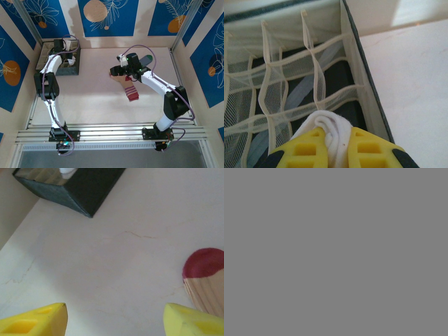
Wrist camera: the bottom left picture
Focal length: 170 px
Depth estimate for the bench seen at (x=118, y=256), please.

~33.5 cm

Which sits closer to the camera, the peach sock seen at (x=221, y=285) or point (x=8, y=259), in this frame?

the peach sock seen at (x=221, y=285)

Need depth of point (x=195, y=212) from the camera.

~29.5 cm

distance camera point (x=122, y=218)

~37.1 cm

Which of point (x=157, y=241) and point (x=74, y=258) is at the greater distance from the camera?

point (x=74, y=258)

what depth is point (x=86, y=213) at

~40.9 cm

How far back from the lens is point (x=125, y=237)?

~34.6 cm

